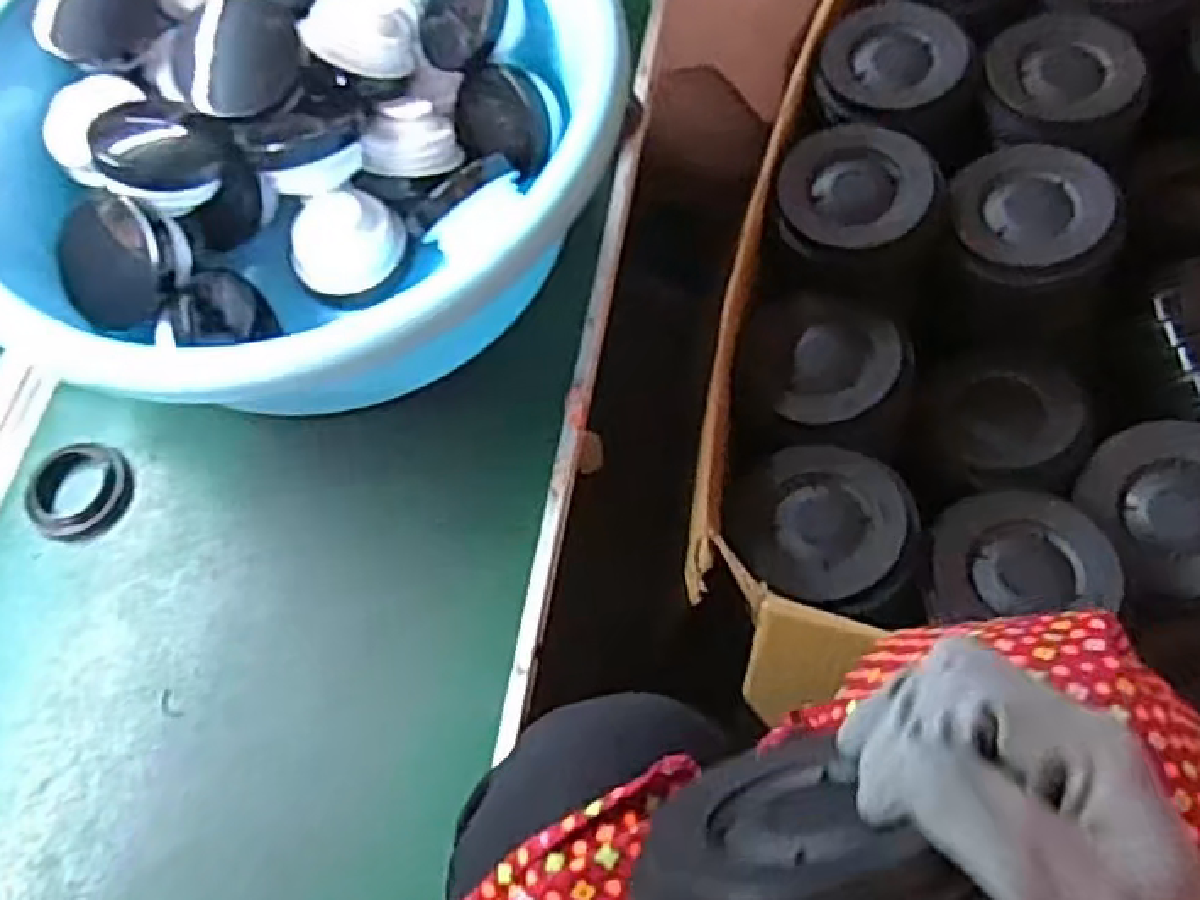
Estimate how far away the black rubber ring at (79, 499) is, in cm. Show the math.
Endpoints: (25, 492), (134, 491)
Actual size ≈ 6.2 cm
Size in pixels = √((134 - 25)² + (492 - 491)²) = 109 px
Focal length ≈ 1000 px
Distance = focal length × actual size / size in pixels = 1000 × 6.2 / 109 = 56.9 cm
